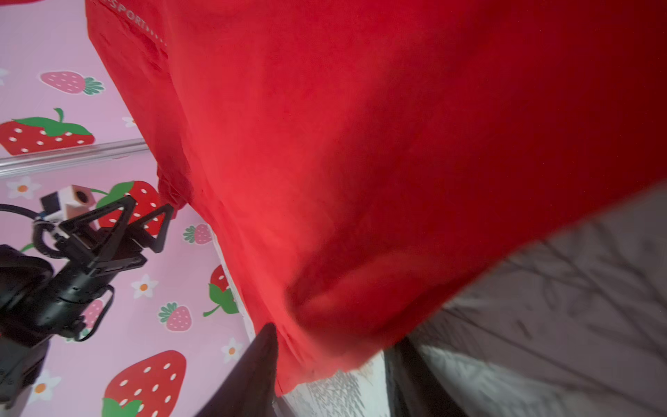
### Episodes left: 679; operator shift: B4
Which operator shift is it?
B4

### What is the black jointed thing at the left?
A robot arm or gripper

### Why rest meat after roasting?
Resting lets the juices settle back through the meat, so less runs out when it's cut.

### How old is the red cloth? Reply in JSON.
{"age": null, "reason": "can't tell from the photo"}

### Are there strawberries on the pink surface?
Yes, there are.

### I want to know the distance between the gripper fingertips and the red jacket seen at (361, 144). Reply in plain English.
I estimate 73mm.

